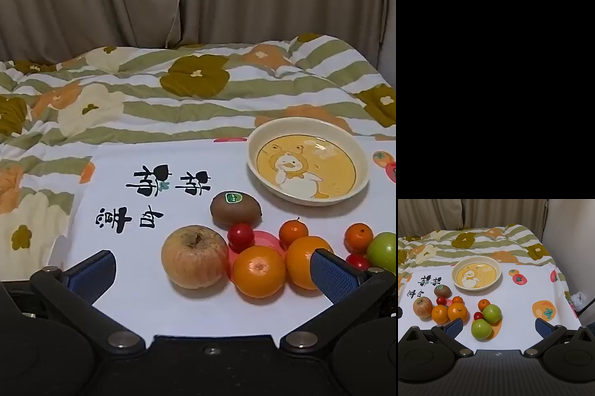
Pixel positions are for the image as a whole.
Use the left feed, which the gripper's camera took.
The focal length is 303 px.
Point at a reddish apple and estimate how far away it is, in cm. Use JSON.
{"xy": [195, 256], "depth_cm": 29.7}
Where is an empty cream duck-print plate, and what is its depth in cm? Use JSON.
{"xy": [308, 161], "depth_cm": 47.2}
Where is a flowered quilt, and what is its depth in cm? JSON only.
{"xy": [136, 97], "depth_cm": 98.6}
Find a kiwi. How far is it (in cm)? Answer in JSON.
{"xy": [235, 210], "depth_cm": 37.4}
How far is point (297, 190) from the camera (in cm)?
42.7
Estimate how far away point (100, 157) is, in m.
0.518
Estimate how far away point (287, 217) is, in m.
0.402
